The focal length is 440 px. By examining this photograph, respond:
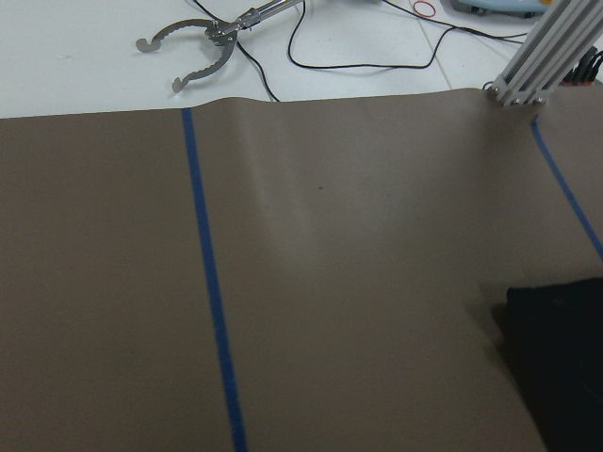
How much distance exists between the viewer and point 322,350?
0.369 meters

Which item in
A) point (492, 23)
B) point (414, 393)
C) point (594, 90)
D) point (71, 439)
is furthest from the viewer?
point (492, 23)

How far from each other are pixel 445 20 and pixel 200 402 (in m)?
0.733

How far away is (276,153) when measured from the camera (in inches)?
17.87

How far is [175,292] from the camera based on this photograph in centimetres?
37.4

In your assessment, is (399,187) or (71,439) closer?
(71,439)

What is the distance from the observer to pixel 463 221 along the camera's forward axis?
0.447 meters

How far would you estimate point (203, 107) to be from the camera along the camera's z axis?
0.465m

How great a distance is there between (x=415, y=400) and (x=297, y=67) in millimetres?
498

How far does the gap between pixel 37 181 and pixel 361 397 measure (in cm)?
34.6

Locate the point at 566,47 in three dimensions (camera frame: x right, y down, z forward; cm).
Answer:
(27.8, -19.1, 45.8)

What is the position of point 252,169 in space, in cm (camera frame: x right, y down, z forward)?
(-4.9, -5.9, 44.0)

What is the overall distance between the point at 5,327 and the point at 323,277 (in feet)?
0.857

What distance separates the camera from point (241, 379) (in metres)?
0.350

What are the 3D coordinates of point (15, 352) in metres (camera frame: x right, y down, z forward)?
(-0.220, 0.096, 0.336)

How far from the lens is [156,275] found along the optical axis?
14.89 inches

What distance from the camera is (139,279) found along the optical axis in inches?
14.77

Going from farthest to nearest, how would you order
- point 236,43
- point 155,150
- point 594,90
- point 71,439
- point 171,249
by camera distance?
1. point 236,43
2. point 594,90
3. point 155,150
4. point 171,249
5. point 71,439

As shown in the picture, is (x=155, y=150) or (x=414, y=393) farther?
(x=155, y=150)

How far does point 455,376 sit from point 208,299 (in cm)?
22.1

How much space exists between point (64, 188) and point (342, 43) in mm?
484

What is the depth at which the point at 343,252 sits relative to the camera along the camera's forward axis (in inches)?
16.26

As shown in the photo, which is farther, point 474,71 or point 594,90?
point 474,71
